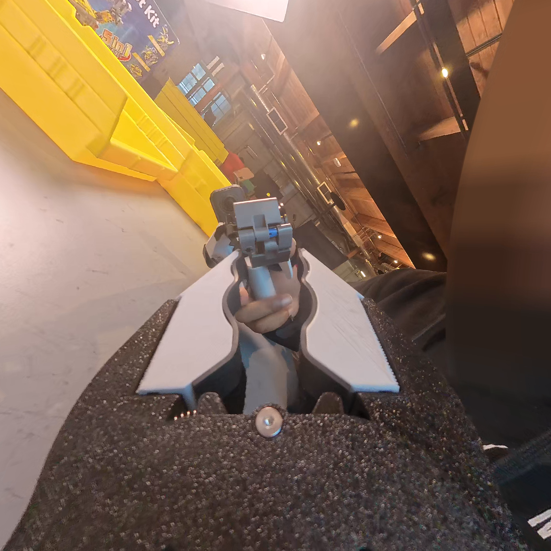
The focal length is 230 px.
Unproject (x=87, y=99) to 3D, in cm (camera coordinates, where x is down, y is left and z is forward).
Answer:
(-18.9, 20.1, 24.8)

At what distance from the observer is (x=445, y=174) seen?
366.1 centimetres

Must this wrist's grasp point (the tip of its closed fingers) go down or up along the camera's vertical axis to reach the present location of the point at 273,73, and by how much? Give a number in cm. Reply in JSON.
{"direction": "up", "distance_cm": 416.5}

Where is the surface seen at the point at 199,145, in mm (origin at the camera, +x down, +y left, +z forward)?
(-511, 296, 906)

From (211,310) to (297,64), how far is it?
14.855 feet

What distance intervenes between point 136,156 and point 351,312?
1.174ft

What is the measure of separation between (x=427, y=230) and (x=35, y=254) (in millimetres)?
5170

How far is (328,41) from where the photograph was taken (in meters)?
3.151

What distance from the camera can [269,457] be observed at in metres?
0.047

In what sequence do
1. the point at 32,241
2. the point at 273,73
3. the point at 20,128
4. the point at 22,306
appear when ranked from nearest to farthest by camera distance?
1. the point at 22,306
2. the point at 32,241
3. the point at 20,128
4. the point at 273,73

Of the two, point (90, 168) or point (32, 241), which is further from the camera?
point (90, 168)

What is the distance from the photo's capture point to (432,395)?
0.202 ft

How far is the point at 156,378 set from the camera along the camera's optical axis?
0.065 meters

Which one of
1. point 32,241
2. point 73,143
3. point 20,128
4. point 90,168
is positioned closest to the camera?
point 32,241

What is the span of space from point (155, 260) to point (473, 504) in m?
0.300

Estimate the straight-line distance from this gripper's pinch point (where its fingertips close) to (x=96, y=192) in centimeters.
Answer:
25.4

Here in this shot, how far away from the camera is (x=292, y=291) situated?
11.08 inches

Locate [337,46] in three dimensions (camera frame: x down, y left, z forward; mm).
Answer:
(-3107, -842, 3134)

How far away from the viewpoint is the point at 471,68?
242.2cm

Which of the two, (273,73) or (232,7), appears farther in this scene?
(273,73)

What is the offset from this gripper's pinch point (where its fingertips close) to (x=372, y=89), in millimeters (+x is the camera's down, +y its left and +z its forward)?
(-2618, -1378, 3127)

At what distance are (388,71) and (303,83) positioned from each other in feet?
3.849

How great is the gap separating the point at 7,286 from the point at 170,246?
20.4 centimetres

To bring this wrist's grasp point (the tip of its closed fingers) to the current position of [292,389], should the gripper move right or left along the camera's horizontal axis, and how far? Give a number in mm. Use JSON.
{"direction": "right", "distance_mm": 26}

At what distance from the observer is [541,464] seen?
16.3cm

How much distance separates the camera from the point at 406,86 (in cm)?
309.5
